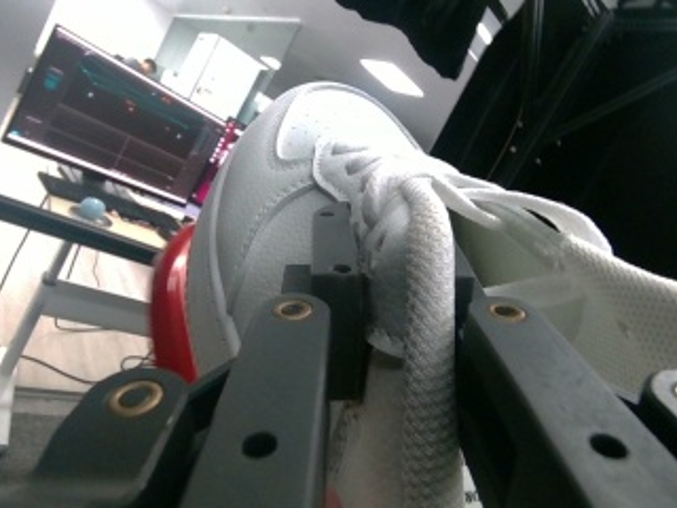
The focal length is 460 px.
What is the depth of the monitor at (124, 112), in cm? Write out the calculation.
Real size ~ 36.9 cm
Edges: (92, 178), (143, 76)
Size in the image = sqrt((143 - 92)**2 + (178 - 76)**2) = 114 px
Distance = focal length * real size / size in the image = 460 * 36.9 / 114 = 148.9 cm
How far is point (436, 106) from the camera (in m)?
4.385
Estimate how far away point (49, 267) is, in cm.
151.3
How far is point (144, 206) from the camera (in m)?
1.586
